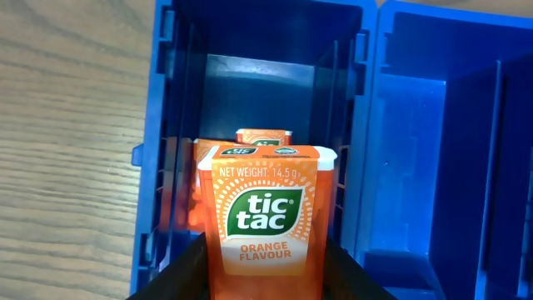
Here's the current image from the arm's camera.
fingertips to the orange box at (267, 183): 3.5 centimetres
